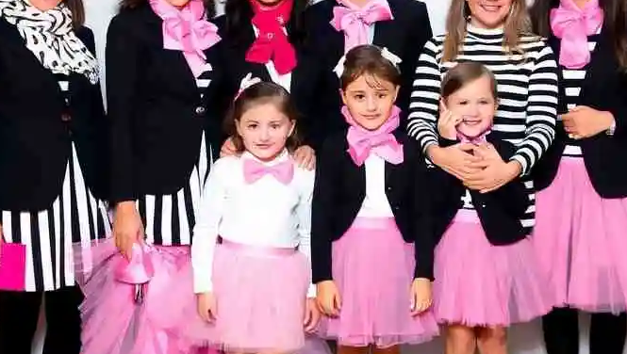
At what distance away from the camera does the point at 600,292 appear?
2.84 metres

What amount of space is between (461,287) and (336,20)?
915mm

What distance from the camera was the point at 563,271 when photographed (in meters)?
2.90

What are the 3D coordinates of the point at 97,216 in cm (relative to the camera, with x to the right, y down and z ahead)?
(-66, 12, 305)

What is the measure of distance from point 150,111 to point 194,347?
2.36 feet

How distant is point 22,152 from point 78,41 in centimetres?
39

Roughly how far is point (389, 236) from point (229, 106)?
66 cm

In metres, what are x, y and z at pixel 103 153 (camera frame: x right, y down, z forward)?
(-0.64, -0.07, 3.06)

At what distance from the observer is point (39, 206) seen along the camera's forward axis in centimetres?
291

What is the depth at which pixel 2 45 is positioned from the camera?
287 centimetres

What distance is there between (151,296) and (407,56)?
1.07m

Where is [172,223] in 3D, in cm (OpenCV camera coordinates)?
(-42, 14, 296)

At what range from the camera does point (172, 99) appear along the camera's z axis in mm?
2962

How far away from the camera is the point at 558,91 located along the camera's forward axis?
2.90 m

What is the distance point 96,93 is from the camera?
10.1ft

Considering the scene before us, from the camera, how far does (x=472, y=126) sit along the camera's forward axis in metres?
2.74

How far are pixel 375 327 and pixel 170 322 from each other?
614mm

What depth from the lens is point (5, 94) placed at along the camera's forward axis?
288 centimetres
